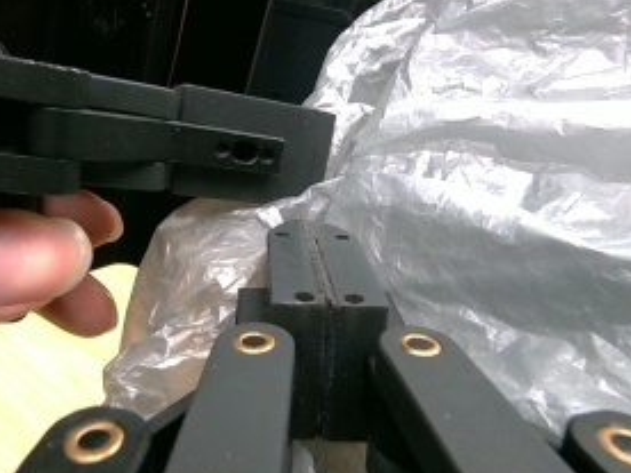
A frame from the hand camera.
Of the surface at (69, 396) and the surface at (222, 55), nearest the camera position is the surface at (69, 396).
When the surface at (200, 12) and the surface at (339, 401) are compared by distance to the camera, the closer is the surface at (339, 401).
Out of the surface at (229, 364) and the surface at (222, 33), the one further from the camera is the surface at (222, 33).
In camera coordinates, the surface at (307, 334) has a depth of 79mm.
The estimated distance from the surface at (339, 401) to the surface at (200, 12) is 1498mm.
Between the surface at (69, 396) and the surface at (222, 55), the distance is 1182mm.
